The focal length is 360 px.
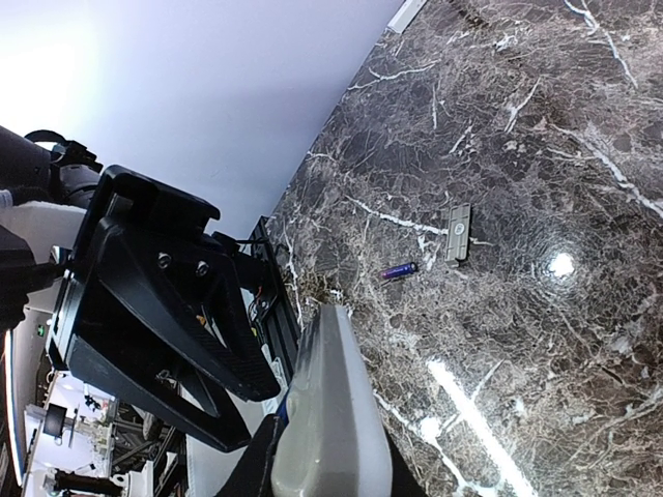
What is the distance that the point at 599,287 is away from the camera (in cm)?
18.2

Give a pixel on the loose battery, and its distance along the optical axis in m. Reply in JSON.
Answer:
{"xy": [399, 271], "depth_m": 0.352}

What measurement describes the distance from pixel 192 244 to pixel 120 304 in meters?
0.044

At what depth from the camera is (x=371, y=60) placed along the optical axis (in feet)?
2.127

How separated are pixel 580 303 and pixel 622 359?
1.93 inches

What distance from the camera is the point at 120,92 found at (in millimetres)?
614

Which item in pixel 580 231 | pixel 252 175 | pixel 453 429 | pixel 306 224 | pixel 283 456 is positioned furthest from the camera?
pixel 252 175

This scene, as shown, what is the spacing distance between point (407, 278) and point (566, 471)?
0.762 ft

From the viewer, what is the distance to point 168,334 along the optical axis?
10.8 centimetres

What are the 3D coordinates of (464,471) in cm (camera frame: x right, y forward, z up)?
(10.4, 21.0, -16.2)

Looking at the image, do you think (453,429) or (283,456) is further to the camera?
(453,429)

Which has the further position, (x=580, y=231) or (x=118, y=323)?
(x=580, y=231)

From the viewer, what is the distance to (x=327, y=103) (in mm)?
738

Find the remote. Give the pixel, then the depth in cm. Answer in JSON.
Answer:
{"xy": [332, 415], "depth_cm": 6.3}

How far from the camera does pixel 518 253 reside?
0.815 feet

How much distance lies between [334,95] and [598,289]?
67.7 centimetres

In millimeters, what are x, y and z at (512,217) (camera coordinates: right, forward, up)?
(158, 265, 26)

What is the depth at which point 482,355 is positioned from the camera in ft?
0.800

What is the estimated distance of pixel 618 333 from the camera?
160mm
